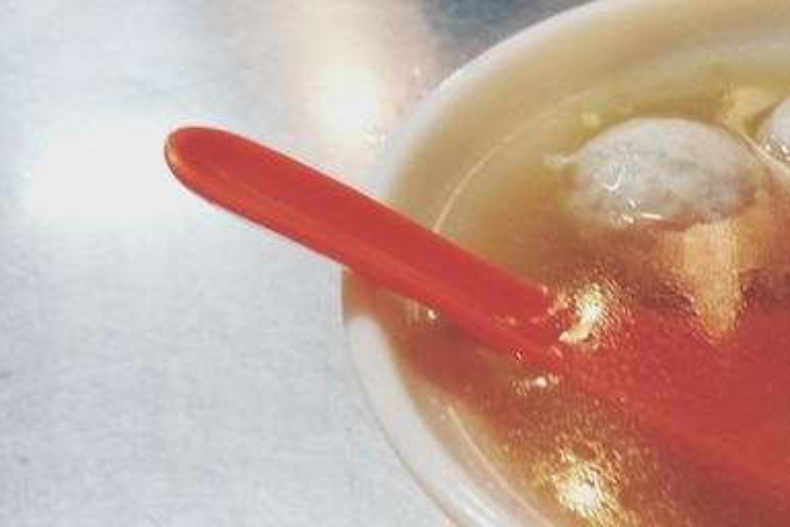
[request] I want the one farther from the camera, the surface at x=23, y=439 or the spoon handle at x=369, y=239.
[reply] The surface at x=23, y=439.
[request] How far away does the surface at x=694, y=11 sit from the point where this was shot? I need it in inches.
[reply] About 12.1 in.
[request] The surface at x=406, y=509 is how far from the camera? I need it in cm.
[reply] About 28.4 cm.
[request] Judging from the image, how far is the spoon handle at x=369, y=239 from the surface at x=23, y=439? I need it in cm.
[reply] About 9.9 cm.
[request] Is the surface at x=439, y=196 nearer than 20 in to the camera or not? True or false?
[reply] True.
